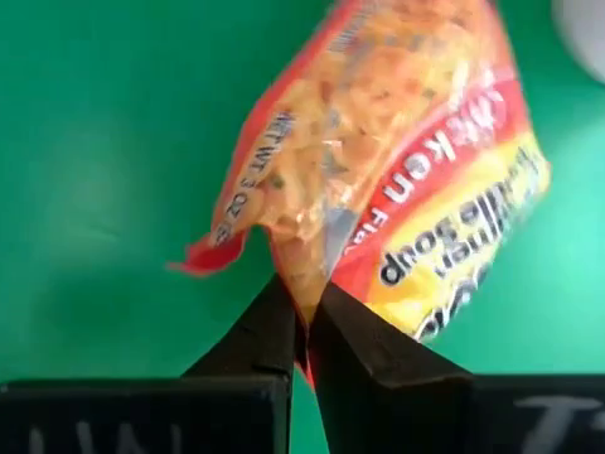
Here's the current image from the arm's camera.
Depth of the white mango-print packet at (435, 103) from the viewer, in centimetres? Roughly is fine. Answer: The camera can't see the white mango-print packet from here.
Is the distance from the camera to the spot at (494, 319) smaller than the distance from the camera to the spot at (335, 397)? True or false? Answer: false
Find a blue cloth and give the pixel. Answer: No blue cloth in view, so I can't say.
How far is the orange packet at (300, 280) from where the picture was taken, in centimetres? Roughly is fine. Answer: Around 9cm.
